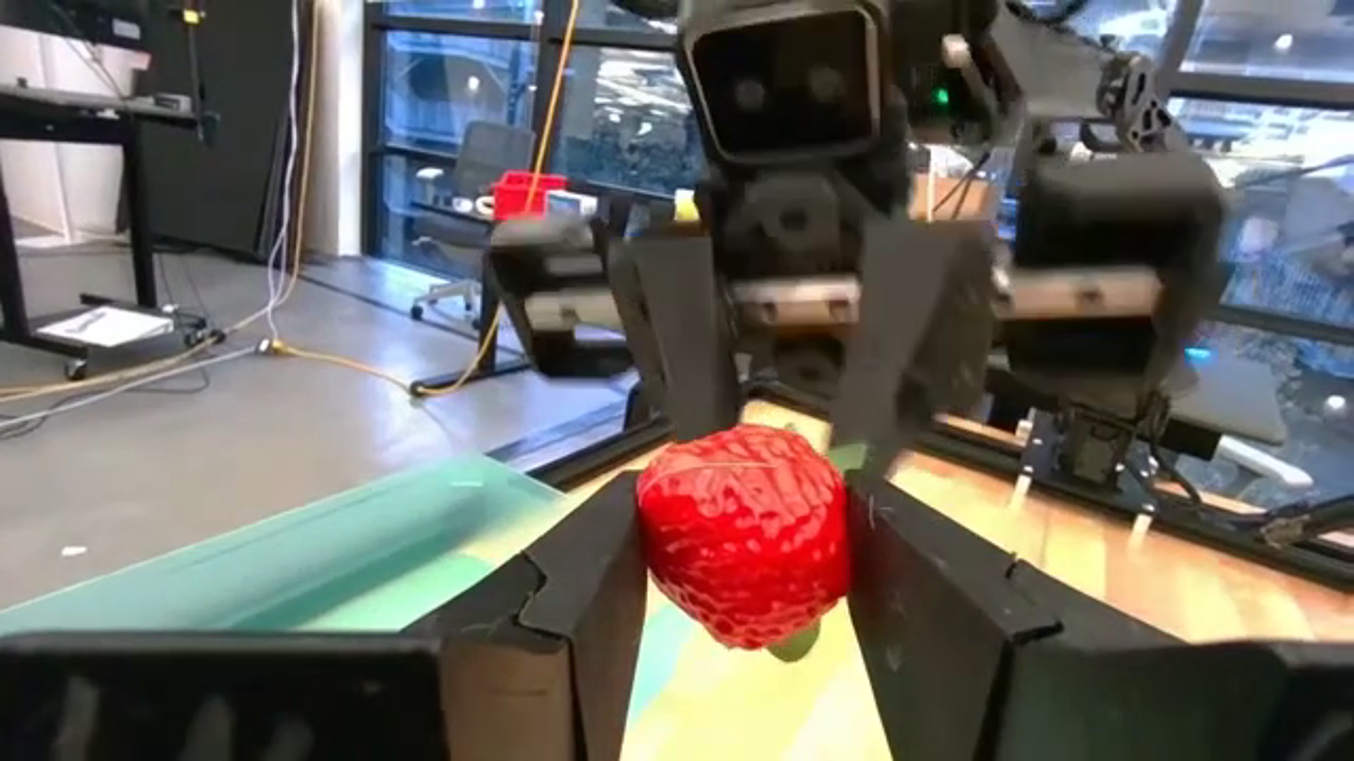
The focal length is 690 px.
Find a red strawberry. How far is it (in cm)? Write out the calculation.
Location: (741, 495)
Endpoints: (723, 432), (776, 643)
Apparent span = √((776 - 723)² + (643 - 432)²) = 218 px
Real span ≈ 3.0 cm
Depth = focal length × real span / apparent span = 690 × 3.0 / 218 = 9.5 cm
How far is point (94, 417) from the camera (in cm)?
231.4
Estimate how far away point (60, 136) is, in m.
2.523
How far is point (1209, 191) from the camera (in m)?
0.148
